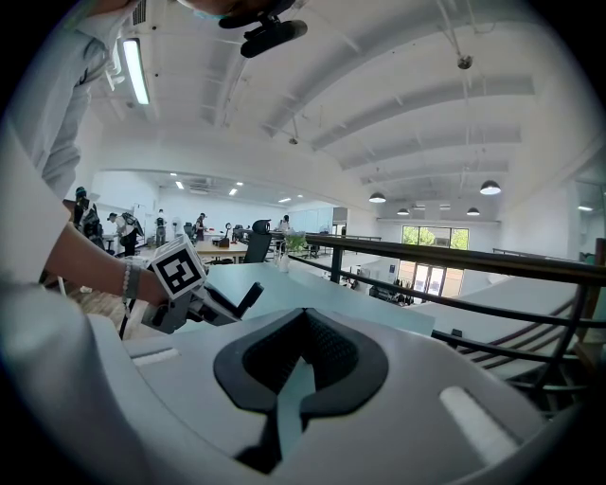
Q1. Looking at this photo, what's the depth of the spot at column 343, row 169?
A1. Around 529.6 centimetres.

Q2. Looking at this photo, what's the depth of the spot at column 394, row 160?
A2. Around 403.2 centimetres.

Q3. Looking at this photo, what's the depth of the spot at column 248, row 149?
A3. Around 334.6 centimetres.

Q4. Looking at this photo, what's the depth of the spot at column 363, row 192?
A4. Around 632.5 centimetres.

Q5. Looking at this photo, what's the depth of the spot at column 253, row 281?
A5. Around 76.0 centimetres.

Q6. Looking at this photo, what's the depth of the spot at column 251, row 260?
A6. Around 151.4 centimetres.

